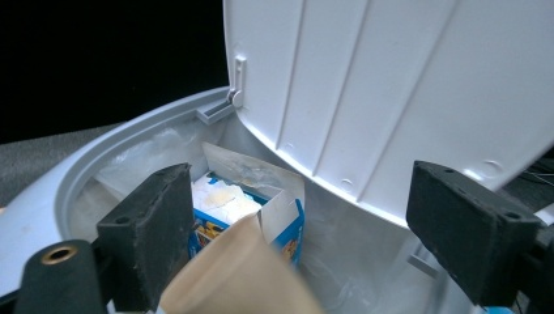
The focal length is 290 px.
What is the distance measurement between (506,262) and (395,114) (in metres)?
0.085

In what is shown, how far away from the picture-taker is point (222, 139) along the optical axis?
0.219m

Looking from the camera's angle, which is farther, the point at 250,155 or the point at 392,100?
the point at 250,155

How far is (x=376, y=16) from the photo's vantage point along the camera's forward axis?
12.2 centimetres

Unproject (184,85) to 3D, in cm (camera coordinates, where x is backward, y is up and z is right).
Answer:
(-131.0, 32.8, -42.3)

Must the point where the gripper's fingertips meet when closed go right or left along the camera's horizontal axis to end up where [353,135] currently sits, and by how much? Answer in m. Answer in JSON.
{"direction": "right", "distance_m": 0.033}

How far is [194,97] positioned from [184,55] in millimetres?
1157

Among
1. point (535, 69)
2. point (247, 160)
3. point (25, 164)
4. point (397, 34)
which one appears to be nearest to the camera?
point (535, 69)

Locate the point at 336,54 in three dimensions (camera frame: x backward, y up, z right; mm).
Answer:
(-142, 51, 30)

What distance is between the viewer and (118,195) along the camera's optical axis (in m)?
0.167

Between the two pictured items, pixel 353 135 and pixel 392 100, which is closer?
pixel 392 100

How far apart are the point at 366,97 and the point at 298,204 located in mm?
91

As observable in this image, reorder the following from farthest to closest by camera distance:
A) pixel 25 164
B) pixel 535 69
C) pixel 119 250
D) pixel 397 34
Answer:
pixel 25 164, pixel 397 34, pixel 535 69, pixel 119 250

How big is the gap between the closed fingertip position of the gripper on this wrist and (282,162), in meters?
0.091

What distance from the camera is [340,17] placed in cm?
13.3

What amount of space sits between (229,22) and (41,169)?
143.7 centimetres

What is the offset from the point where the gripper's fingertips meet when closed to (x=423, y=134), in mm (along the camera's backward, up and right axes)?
(-19, 17, 59)

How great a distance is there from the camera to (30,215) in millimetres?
117

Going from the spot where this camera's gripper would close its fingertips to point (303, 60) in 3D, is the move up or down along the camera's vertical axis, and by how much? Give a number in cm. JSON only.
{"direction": "up", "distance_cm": 5.9}

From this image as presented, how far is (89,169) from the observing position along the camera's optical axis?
14.5 cm

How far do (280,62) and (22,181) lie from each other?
4.791ft

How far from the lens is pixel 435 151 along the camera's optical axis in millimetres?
131

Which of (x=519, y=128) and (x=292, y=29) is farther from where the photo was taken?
(x=292, y=29)

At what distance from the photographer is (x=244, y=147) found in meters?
0.216

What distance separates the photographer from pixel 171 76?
4.113 ft

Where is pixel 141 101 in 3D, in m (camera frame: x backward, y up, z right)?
(-1.268, 0.248, -0.603)
